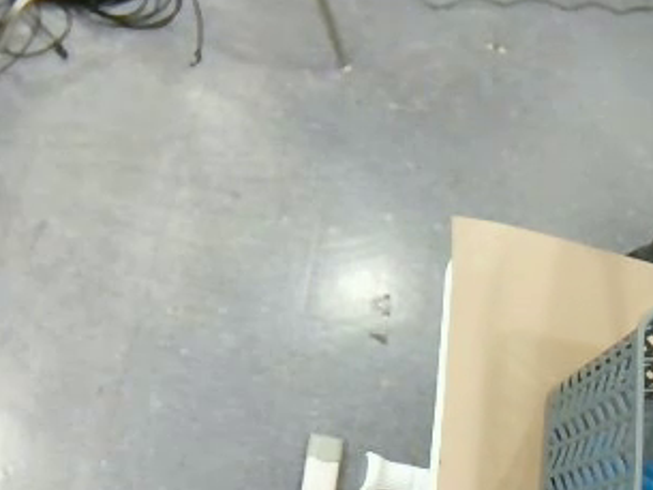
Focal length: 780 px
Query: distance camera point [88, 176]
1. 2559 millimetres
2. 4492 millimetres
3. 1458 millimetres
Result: 3.
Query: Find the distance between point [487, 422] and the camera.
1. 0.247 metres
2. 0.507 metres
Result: 2.
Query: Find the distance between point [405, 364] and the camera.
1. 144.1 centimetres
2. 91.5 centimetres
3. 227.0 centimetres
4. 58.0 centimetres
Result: 1.
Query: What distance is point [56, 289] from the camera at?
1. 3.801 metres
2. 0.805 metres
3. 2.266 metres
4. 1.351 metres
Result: 4.
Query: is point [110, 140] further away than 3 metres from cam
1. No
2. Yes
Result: 1.
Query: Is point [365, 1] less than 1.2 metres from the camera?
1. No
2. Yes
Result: 1.
